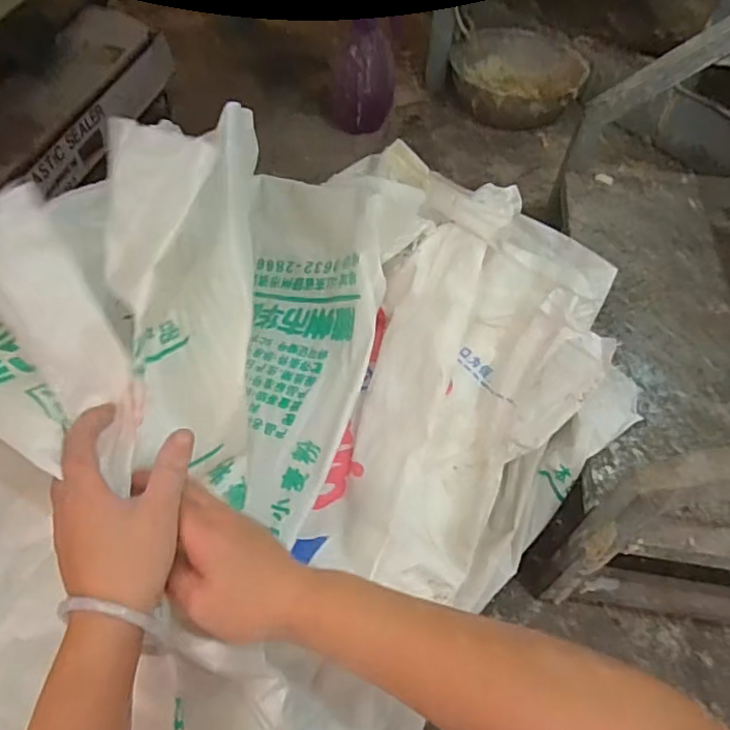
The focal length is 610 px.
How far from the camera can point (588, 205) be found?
0.858 metres

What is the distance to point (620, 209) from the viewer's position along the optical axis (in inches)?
33.69

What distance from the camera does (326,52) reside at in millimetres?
1526

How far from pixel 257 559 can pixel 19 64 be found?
112.6 centimetres

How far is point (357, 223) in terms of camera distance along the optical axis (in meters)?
0.669

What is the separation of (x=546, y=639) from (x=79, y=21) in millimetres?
1371

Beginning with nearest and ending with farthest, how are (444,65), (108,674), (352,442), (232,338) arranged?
(108,674), (232,338), (352,442), (444,65)

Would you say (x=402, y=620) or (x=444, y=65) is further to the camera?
(x=444, y=65)

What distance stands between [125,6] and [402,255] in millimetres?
1245

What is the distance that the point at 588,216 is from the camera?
841mm

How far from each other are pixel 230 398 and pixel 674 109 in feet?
3.958

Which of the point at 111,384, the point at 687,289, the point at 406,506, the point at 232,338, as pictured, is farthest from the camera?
the point at 687,289

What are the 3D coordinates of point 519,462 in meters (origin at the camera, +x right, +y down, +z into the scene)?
(0.162, 0.102, 0.639)

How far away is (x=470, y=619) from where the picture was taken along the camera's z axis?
12.75 inches

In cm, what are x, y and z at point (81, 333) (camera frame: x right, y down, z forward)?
(-18.6, -2.1, 40.0)

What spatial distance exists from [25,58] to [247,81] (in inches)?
19.28

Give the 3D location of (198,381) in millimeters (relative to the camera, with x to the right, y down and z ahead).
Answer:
(-128, 12, 468)

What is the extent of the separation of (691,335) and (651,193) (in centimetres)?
27.6

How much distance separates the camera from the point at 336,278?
0.668 metres

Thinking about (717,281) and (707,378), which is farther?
(717,281)

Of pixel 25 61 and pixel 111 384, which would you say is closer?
pixel 111 384

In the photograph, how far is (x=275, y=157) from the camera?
4.057 feet

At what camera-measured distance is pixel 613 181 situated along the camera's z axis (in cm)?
88.8
